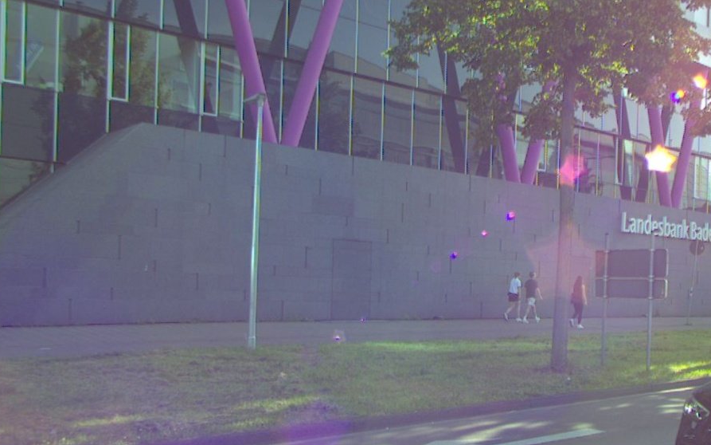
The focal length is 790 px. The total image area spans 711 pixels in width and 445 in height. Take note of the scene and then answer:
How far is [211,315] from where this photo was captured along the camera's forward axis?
21317 mm

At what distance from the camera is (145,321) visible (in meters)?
20.1

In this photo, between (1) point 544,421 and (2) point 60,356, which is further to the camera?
(2) point 60,356

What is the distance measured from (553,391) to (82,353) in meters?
7.65

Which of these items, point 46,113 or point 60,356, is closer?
point 60,356

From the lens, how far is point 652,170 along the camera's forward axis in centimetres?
3727

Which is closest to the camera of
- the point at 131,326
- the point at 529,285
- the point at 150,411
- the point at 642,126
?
the point at 150,411

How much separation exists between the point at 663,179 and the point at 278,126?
1971 cm

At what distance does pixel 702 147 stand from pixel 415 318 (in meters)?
22.0

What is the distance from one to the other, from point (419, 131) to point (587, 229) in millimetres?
8417

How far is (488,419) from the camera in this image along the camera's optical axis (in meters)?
9.06

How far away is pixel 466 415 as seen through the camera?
9.37 meters

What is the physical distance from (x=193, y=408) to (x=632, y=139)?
31.9m

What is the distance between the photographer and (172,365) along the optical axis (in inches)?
486

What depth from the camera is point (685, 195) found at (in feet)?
120

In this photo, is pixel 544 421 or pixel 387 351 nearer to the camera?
pixel 544 421

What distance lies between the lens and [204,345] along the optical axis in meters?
14.9

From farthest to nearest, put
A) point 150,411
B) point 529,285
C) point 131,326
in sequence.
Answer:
point 529,285
point 131,326
point 150,411

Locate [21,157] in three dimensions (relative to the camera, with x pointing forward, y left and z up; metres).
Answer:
(21.06, 8.63, 1.58)

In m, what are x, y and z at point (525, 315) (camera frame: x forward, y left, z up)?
(26.71, -5.82, -3.07)

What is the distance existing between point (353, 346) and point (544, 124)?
241 inches

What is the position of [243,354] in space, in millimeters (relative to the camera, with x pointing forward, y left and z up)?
(13814, 1962, -2227)

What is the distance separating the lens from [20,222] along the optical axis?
726 inches
